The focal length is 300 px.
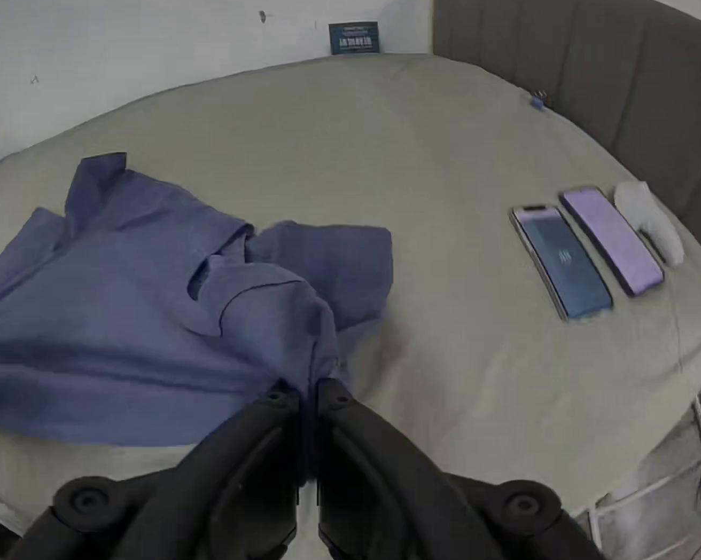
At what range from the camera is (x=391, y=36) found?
2.799ft

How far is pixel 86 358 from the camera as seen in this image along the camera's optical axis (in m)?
0.17

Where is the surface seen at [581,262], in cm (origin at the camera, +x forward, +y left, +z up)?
(26.4, -24.5, 1.2)

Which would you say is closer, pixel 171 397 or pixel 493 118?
pixel 171 397

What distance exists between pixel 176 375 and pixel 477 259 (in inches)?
10.54

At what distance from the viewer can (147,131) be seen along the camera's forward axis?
21.05 inches

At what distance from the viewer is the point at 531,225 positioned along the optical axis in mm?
296

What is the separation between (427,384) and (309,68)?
888 millimetres

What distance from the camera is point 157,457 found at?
0.16m

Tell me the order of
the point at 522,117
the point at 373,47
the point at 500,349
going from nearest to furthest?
the point at 500,349 → the point at 522,117 → the point at 373,47

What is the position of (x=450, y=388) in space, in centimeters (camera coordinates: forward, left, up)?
(20.7, -7.3, -7.9)

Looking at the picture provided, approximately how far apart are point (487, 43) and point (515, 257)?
655 mm

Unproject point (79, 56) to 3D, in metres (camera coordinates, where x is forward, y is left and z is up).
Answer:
(0.576, 0.965, 0.799)

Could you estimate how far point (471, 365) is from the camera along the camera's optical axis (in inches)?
8.52

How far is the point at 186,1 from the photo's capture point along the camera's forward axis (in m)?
0.59

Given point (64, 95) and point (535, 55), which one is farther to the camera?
point (64, 95)

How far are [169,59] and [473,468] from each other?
1257mm

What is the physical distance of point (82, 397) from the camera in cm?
15.6

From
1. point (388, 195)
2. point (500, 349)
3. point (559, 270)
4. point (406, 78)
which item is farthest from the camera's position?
point (406, 78)

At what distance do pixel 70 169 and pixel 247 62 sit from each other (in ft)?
2.28

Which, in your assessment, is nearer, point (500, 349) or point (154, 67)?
point (500, 349)

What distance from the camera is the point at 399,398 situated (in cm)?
20.5

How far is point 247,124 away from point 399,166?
31.3 centimetres
